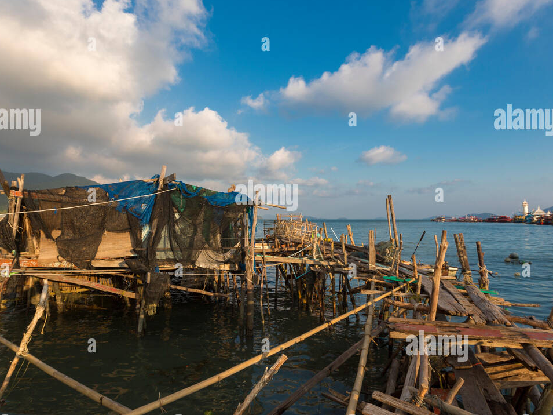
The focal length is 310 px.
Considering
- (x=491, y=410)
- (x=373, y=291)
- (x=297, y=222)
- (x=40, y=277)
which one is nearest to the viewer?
(x=491, y=410)

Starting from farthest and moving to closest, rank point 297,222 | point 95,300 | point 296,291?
point 297,222, point 296,291, point 95,300

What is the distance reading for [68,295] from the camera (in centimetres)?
1800

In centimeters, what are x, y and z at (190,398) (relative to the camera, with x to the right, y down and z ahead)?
(-263, 585, 899)

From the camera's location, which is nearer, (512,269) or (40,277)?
(40,277)

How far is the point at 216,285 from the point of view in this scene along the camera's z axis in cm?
1702

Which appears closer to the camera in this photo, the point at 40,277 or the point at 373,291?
the point at 373,291

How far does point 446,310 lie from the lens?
7.86 meters

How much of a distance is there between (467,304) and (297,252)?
39.1 ft

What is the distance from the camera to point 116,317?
1609cm

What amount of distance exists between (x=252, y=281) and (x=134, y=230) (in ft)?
18.9

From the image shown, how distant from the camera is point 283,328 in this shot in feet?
52.0

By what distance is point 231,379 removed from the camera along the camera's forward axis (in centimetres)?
1019

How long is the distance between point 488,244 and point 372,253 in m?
60.8

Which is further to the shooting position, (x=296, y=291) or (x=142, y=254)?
(x=296, y=291)

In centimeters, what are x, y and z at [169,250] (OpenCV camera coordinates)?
(-497, 205, 1398)

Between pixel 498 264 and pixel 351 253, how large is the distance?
95.0 feet

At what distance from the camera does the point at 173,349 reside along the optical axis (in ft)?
40.9

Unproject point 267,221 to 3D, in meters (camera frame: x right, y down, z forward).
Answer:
(-1.20, 1.76, 36.50)

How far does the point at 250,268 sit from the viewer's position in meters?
14.2

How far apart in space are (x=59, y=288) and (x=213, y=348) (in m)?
10.4

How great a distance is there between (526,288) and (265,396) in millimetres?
25949

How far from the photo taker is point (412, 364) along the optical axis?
20.7 ft
